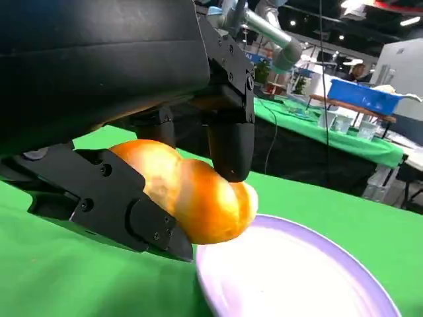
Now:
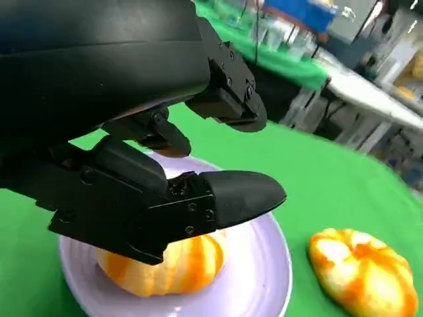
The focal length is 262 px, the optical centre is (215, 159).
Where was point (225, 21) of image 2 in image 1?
[293, 114]
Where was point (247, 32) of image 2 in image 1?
[317, 122]
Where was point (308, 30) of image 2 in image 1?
[373, 115]
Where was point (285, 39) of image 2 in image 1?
[351, 125]
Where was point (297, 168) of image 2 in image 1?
[391, 237]
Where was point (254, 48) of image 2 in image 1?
[324, 133]
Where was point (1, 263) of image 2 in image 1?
[172, 281]
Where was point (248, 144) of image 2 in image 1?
[335, 214]
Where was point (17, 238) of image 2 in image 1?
[177, 266]
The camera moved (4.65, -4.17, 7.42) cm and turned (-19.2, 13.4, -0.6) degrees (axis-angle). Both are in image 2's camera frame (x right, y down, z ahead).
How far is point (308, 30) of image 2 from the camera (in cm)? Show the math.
In image 1: (373, 115)
Lens distortion: small
With the camera's turn undone = (373, 115) rotated by (19.2, -13.4, 0.6) degrees = (312, 27)
Parallax in x = 312 − 308 = 4 px, too small to triangulate
Estimated depth ≈ 89.3 cm
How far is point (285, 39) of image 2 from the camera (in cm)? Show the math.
In image 1: (351, 125)
Lens distortion: small
With the camera's turn undone = (351, 125) rotated by (19.2, -13.4, 0.6) degrees = (290, 37)
Parallax in x = 290 − 285 = 5 px, too small to triangulate
Estimated depth ≈ 91.9 cm
